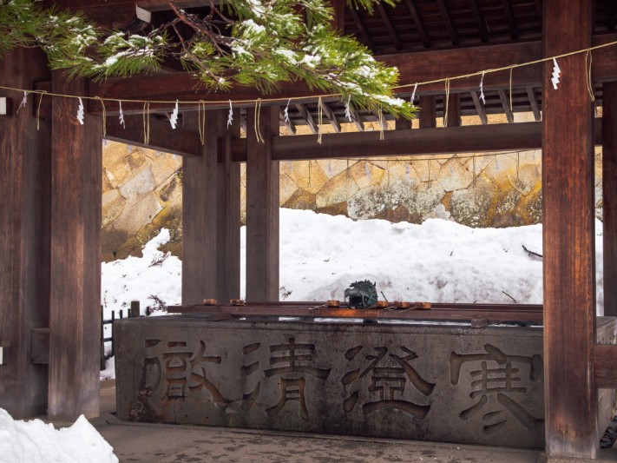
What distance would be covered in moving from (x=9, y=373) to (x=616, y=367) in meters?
5.27

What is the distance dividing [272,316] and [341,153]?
3.11 metres

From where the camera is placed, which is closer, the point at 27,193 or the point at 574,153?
the point at 574,153

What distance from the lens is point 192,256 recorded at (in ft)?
32.5

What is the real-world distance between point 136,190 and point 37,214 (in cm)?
1772

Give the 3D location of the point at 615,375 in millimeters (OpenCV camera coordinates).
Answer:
(2161, 1014, 5235)

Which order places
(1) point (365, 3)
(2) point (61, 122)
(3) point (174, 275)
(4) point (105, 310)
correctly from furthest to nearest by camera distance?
(3) point (174, 275)
(4) point (105, 310)
(2) point (61, 122)
(1) point (365, 3)

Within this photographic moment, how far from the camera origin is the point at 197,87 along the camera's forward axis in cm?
647

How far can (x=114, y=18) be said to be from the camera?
21.4 ft

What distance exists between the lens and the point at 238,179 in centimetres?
1056

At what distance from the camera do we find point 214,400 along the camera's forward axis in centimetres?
679

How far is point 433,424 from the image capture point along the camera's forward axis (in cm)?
608

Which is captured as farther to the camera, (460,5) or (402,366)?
(460,5)

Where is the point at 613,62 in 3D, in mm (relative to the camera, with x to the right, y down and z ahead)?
(2194, -1209, 5344)

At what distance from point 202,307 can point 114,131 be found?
204 centimetres

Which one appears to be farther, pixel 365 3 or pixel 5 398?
pixel 5 398

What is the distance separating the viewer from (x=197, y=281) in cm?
980

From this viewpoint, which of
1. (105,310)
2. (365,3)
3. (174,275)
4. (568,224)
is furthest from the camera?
(174,275)

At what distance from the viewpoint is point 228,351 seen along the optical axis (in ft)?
22.2

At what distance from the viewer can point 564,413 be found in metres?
5.28

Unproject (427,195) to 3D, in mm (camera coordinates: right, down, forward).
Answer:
(3762, -1153, 23574)

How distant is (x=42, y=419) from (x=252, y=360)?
2.03 m

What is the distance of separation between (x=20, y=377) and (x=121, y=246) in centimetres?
1706
